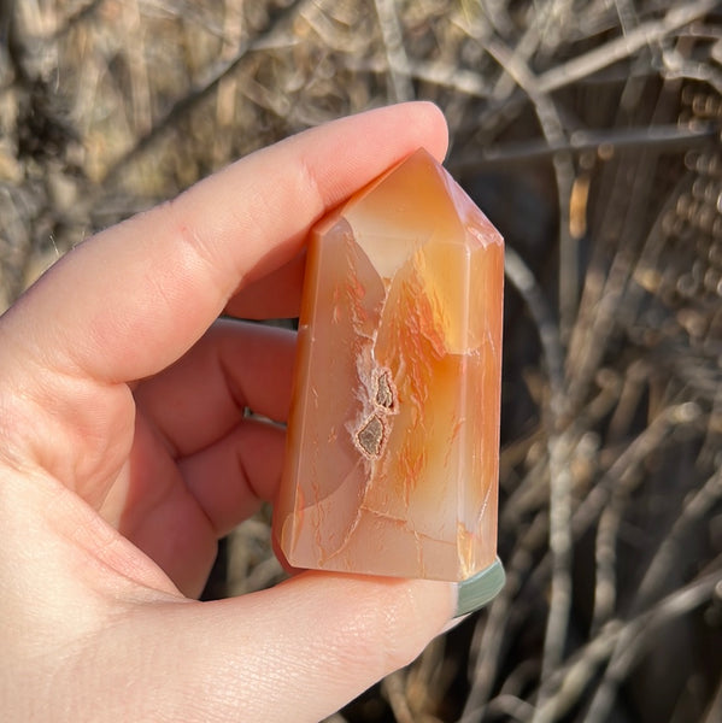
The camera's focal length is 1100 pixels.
Please, the length of the carnelian agate tower in millimetres? Tell me briefly. Taking its longest dimension, the carnelian agate tower measures about 70 mm.
Width of the carnelian agate tower please. I need it in millimetres. Tell me briefly. To fit around the carnelian agate tower, the fingers should spread 33 mm.
